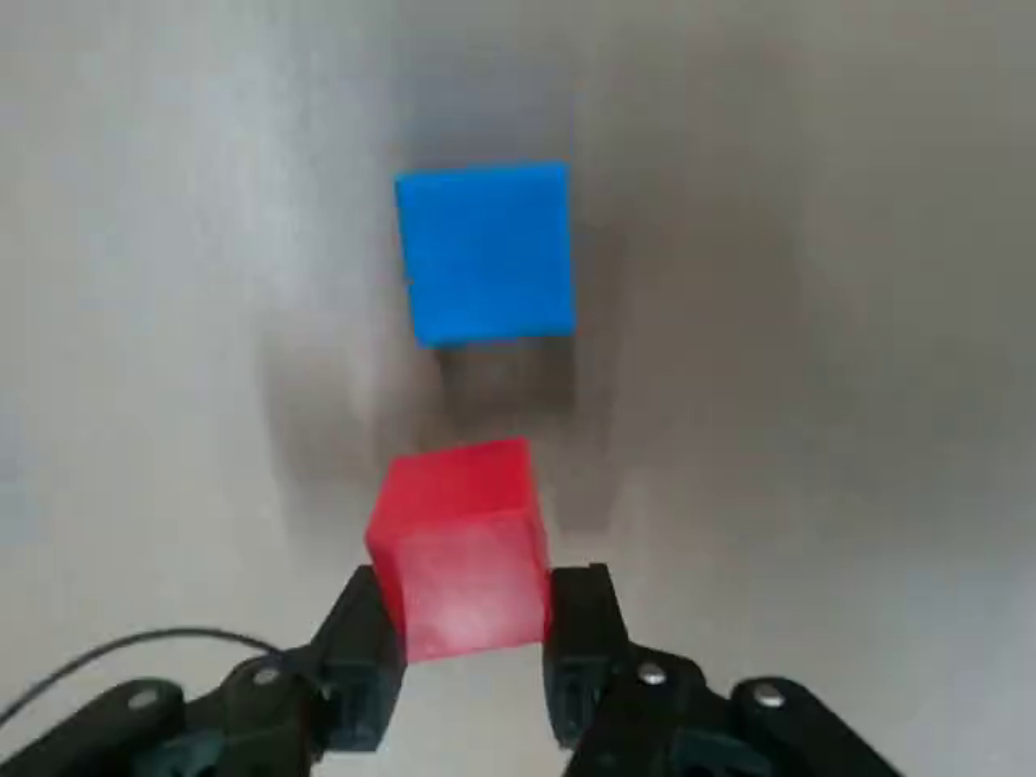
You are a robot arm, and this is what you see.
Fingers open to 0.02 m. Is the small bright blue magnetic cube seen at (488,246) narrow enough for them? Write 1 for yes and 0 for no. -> 0
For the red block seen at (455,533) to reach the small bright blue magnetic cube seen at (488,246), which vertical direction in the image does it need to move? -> up
